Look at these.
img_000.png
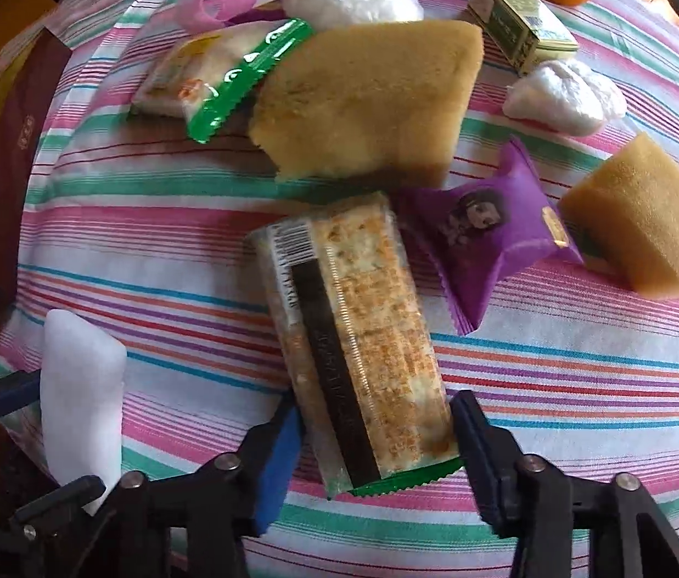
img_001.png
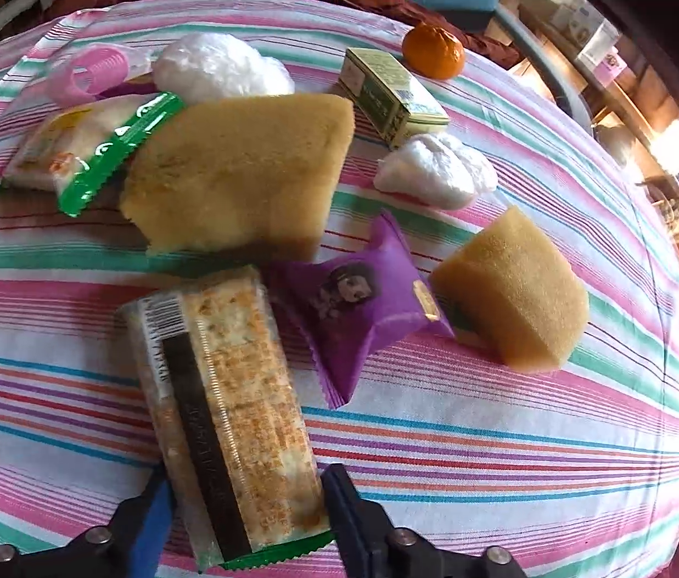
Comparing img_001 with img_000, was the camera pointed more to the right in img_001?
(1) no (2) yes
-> (2) yes
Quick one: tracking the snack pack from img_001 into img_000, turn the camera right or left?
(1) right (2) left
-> (1) right
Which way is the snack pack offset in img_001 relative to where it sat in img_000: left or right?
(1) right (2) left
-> (2) left
